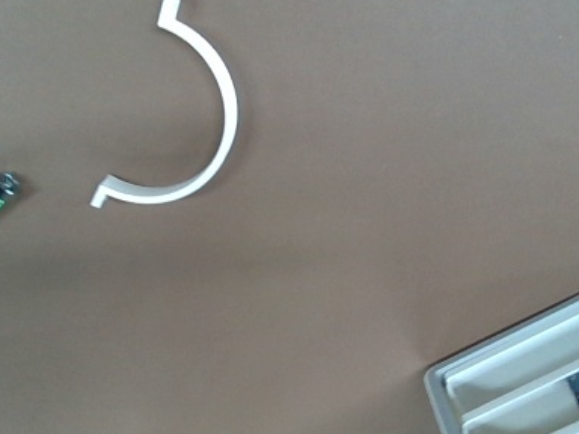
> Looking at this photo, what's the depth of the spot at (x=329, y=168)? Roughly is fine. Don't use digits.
fifty-three centimetres
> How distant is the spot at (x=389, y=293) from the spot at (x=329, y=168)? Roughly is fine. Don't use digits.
fourteen centimetres
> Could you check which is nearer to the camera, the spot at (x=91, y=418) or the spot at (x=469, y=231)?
the spot at (x=469, y=231)
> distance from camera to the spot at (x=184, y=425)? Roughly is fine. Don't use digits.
sixty-three centimetres
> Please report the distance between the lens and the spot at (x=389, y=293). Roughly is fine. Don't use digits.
fifty-seven centimetres
